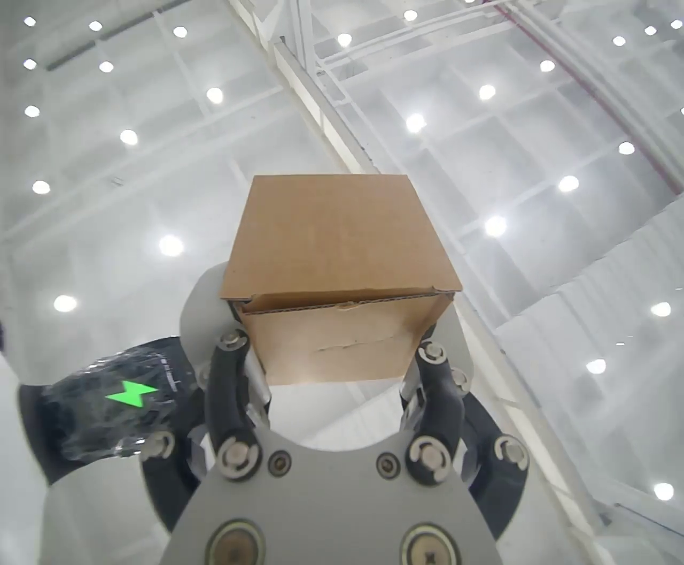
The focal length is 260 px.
### Find the true width of the carton. Reply in plain English.
It's about 80 mm across.

